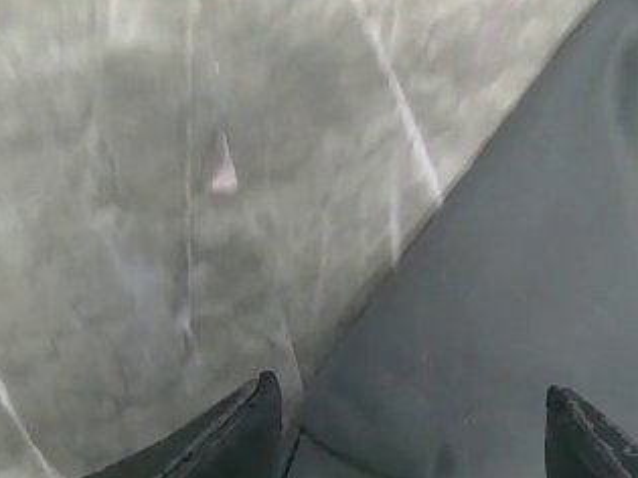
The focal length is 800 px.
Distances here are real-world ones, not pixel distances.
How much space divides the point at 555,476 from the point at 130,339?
0.084 m

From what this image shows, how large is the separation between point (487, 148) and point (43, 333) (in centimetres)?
10.7

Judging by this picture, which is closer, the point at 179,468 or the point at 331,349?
the point at 179,468

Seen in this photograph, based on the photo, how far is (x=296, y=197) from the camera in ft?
0.566

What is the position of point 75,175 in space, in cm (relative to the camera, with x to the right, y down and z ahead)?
(-4.4, -1.1, 15.6)

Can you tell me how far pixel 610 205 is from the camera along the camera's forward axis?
20.8 cm

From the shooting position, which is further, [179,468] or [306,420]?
[306,420]

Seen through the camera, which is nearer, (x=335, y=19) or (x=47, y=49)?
(x=47, y=49)

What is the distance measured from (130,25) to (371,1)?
5.3 cm

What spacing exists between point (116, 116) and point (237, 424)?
68 millimetres

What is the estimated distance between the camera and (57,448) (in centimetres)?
15.2

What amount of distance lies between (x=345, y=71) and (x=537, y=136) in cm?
5.4

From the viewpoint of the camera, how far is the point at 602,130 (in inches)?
8.19

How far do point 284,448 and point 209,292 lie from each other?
1.46 inches

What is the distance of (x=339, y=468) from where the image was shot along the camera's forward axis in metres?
0.173

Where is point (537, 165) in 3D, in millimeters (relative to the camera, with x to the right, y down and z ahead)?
(56, -19, 199)

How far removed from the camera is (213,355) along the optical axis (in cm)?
16.4

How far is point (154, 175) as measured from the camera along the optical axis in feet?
0.530

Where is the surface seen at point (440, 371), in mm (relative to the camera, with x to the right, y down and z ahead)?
(29, 31, 185)

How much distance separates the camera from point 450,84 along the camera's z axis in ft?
0.621

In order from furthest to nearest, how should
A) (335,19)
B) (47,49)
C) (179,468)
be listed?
(335,19)
(47,49)
(179,468)

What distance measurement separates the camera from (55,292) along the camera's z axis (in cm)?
15.4

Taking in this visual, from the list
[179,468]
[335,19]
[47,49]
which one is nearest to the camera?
[179,468]
